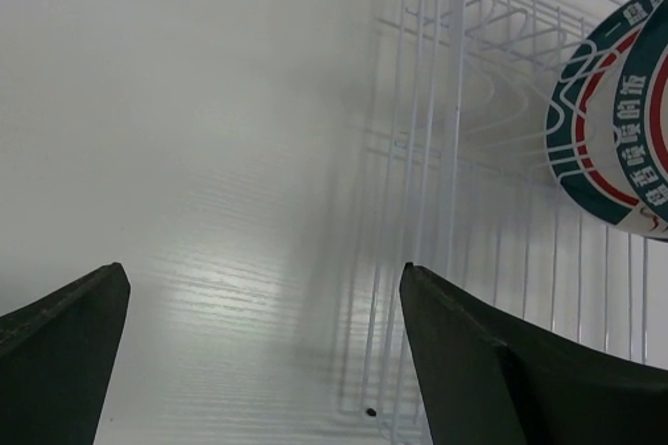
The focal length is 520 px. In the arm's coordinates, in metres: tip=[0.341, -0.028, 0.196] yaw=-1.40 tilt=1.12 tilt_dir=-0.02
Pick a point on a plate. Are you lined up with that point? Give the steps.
Plate: pixel (656, 116)
Where the gripper would land if it went straight down: (162, 303)
Offset right in the picture ~ 0.305 m
Offset up in the picture ~ 0.122 m
Picture right, in the arm's axes = (cos(yaw), sin(yaw)) = (cos(-1.40), sin(-1.40)) = (0.170, -0.985)
Picture up, in the arm's axes = (-sin(yaw), cos(yaw)) = (0.985, 0.170)
Move = offset right * picture right + offset up * picture up = 0.305 * (0.170, -0.985) + 0.122 * (0.985, 0.170) = (0.172, -0.280) m
New position = tip + move = (0.341, -0.028) + (0.172, -0.280) = (0.513, -0.308) m
Distance to move = sqrt(0.172**2 + (-0.280)**2) = 0.329 m
Lined up (within 0.02 m)? 0.329 >= 0.02, so no
